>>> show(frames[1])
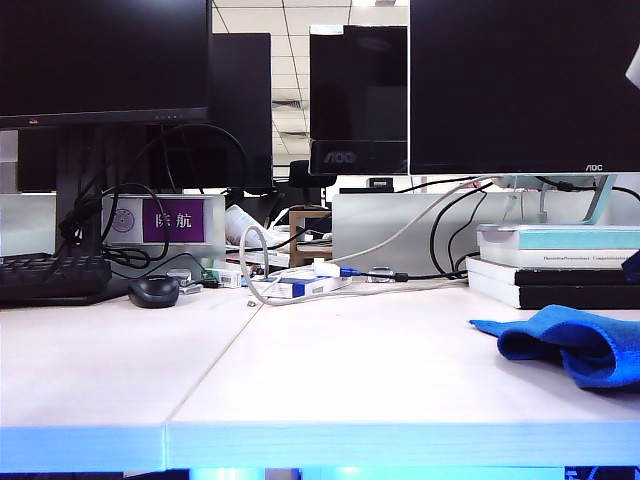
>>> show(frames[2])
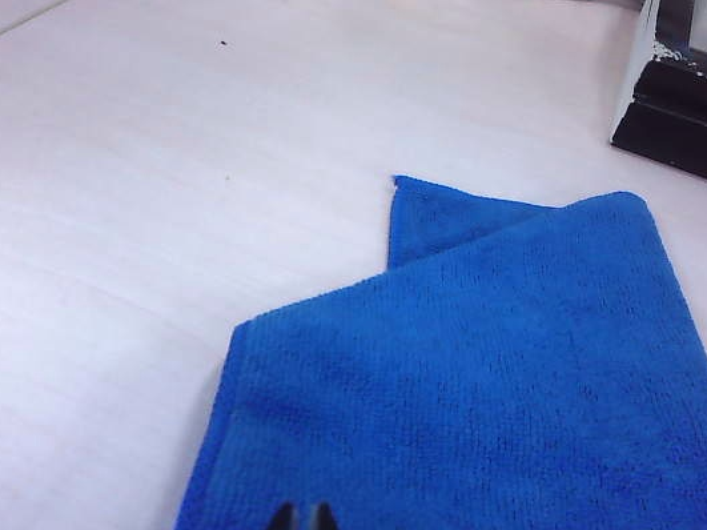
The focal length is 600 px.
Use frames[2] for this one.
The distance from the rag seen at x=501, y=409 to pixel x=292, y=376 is 0.066 m.
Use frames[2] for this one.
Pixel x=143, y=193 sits 0.257 m from the camera.
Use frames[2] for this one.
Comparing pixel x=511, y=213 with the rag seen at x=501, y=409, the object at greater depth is pixel x=511, y=213.
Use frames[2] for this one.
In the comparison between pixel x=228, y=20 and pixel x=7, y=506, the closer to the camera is pixel x=7, y=506.
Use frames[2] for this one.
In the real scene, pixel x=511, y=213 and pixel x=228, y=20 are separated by 0.218 m, point to point.
